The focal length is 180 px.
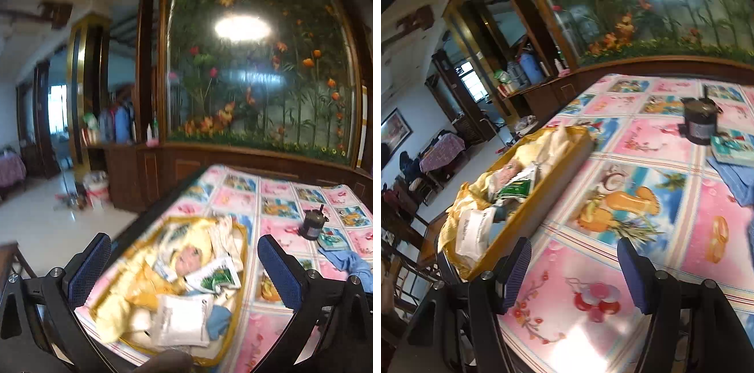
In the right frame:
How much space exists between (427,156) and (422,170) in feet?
0.92

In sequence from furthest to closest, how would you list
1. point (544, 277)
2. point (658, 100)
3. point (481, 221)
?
point (658, 100), point (481, 221), point (544, 277)

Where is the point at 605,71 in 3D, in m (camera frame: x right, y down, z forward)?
(0.281, -0.882, 1.133)

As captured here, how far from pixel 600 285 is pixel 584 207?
100 millimetres

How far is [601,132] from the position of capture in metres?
0.34

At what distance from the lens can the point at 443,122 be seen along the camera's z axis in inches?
142.28

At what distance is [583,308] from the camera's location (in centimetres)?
13.6

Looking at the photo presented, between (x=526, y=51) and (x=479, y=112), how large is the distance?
2251 millimetres

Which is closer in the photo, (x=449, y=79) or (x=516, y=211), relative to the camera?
(x=516, y=211)

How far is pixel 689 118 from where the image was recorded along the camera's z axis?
19.8cm

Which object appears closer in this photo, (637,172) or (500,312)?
(500,312)

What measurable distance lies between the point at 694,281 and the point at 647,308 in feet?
0.32

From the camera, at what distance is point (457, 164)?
3217 mm

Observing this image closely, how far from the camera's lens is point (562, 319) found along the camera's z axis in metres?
0.14

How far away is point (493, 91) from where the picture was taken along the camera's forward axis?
6.106ft

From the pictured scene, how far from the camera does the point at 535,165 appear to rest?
24.4 centimetres

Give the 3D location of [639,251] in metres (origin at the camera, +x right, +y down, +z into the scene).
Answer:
(0.071, 0.063, 0.154)

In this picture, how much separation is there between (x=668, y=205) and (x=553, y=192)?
0.15 m

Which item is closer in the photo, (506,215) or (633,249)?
(633,249)

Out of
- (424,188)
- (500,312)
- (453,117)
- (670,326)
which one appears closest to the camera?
(670,326)

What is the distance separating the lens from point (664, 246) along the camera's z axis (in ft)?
0.48

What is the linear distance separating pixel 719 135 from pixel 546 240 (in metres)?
0.32

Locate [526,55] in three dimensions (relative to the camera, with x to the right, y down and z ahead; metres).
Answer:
(-0.394, -1.243, 1.314)
